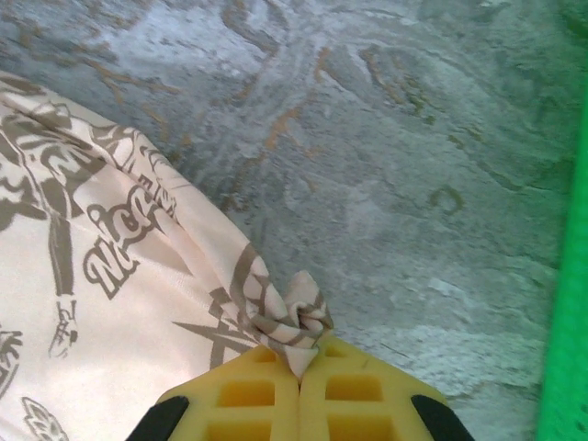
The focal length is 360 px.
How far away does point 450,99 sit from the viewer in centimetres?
14.5

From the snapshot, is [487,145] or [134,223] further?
[487,145]

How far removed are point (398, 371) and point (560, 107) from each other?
143 millimetres

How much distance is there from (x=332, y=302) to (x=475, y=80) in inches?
4.26

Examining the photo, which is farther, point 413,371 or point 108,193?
point 413,371

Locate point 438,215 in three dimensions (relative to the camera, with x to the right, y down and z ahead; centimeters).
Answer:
(6.0, -0.2, 14.9)

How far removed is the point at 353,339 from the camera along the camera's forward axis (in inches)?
5.91

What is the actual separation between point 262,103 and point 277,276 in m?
0.068

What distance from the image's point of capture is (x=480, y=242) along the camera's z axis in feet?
0.497

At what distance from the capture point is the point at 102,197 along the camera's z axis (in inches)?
4.76

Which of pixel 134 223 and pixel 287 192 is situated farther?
pixel 287 192

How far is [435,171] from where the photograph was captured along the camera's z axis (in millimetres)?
147

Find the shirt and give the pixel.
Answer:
(83,303)

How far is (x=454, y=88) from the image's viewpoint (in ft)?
0.474

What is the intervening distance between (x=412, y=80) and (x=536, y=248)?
9.0 centimetres

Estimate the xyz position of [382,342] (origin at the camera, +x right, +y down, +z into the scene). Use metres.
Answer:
(0.037, 0.051, 0.151)

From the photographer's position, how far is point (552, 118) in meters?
0.149

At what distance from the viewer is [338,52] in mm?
139
